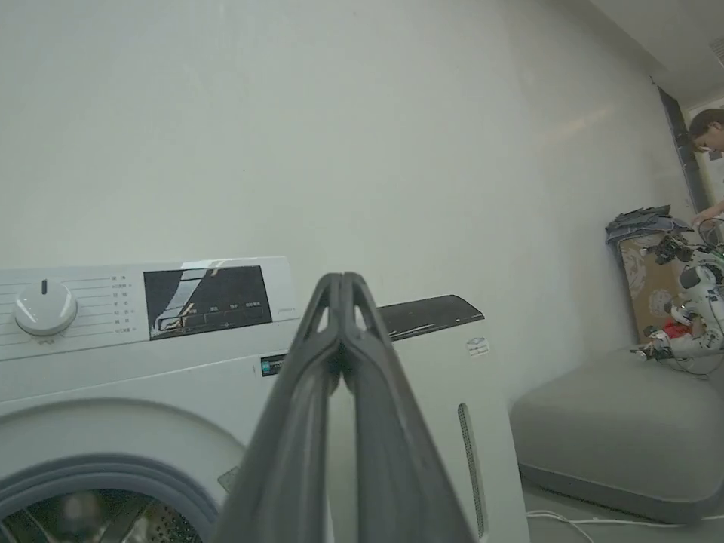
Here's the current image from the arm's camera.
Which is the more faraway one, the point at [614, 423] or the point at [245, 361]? point at [614, 423]
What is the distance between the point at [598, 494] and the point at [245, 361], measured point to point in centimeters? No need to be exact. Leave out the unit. 122
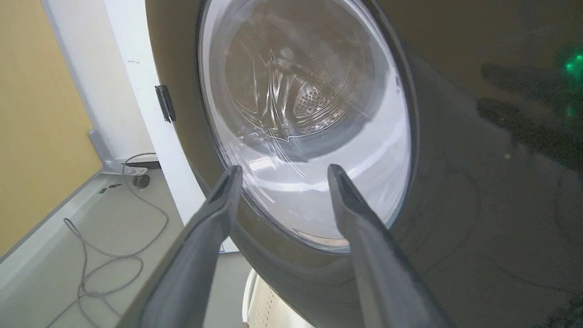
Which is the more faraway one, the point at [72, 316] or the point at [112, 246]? point at [112, 246]
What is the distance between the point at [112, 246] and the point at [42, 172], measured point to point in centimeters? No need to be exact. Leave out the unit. 35
